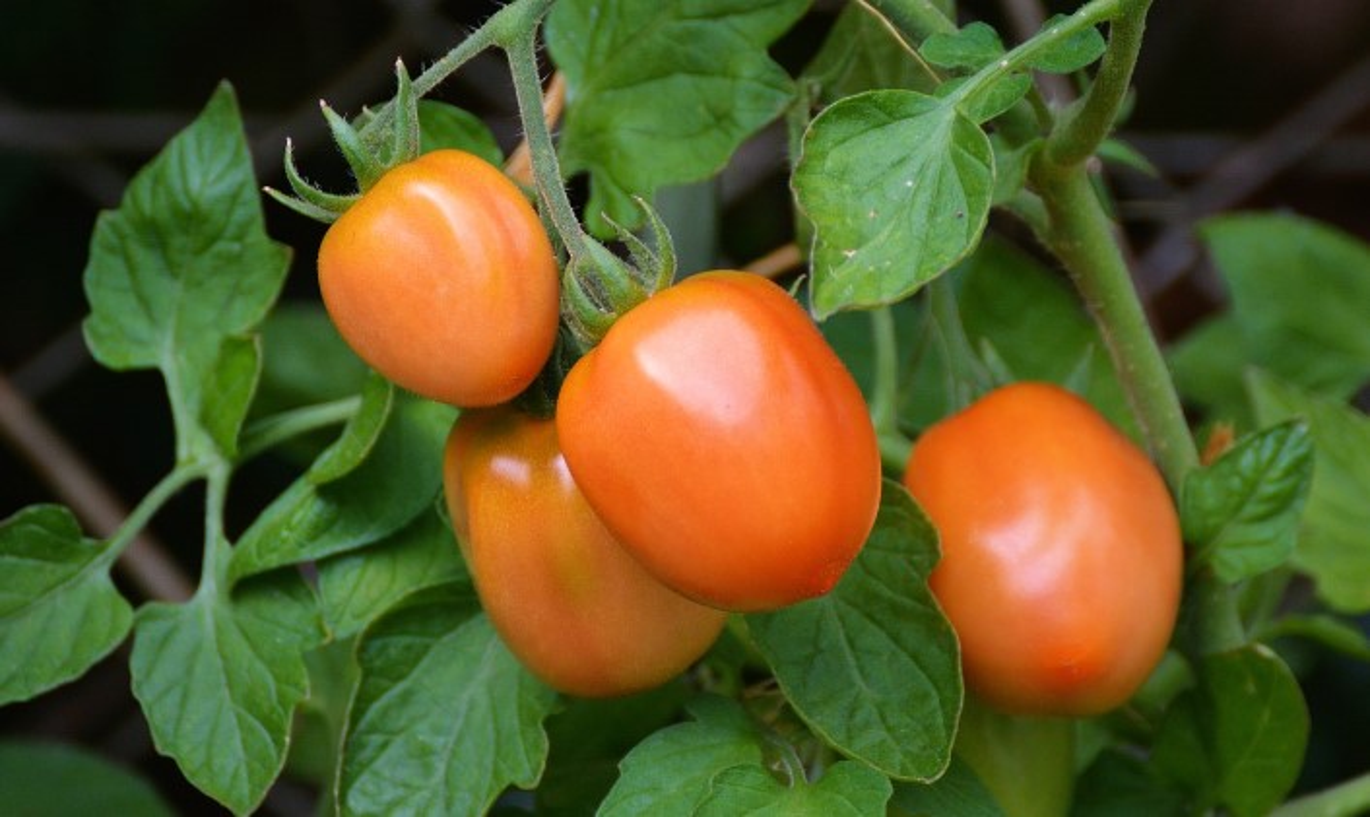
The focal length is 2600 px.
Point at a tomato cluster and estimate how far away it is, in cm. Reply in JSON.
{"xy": [732, 466], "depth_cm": 42.6}
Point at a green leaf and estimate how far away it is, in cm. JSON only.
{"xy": [187, 276], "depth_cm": 56.9}
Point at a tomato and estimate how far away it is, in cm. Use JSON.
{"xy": [724, 443], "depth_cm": 42.5}
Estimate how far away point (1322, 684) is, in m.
0.723
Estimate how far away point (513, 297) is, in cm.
44.1
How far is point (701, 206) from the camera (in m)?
0.616
